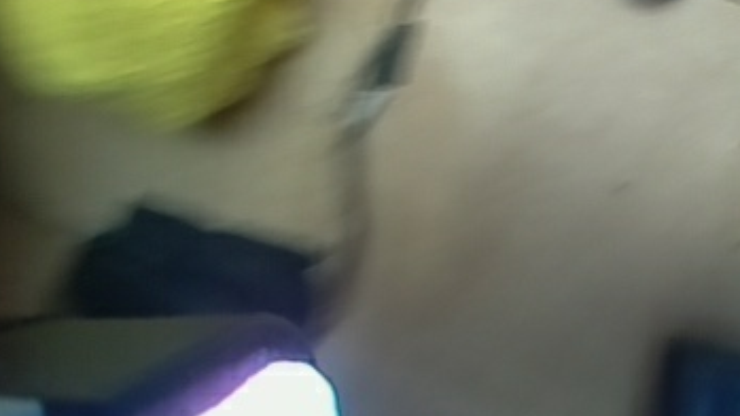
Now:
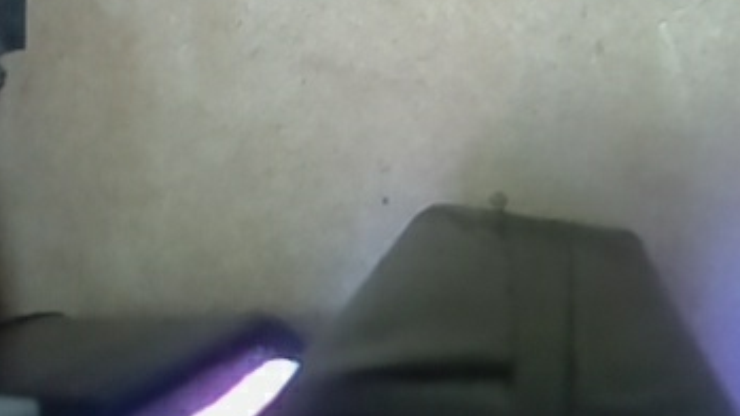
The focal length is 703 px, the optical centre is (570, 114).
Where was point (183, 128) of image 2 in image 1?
[473, 141]
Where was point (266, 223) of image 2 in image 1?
[507, 194]
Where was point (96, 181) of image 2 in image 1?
[420, 158]
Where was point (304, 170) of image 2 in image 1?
[531, 173]
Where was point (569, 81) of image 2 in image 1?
[665, 155]
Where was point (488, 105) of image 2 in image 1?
[626, 158]
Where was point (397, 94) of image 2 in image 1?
[584, 145]
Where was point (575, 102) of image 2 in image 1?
[666, 165]
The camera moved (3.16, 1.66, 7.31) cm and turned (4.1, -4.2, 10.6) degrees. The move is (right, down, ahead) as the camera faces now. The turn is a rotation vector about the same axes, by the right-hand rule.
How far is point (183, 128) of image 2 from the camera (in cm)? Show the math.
Match in image 1: (473, 141)
Lens distortion: too large to triangulate
Depth: about 6.9 cm
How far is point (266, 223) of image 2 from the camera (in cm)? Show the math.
Match in image 1: (507, 194)
Lens distortion: small
Corrected for the turn = (507, 194) rotated by (-4.1, 4.2, -10.6) degrees = (579, 250)
Parallax in x = 579 - 266 = 313 px
Pixels from centre = 579 - 570 = 9 px
Depth = (focal length * move right - pixels from centre * move ahead) / parallax = (703 * 3.16 - 9 * 7.31) / 313 = (2221.48 - 65.79) / 313 = 2155.69 / 313 = 6.9 cm
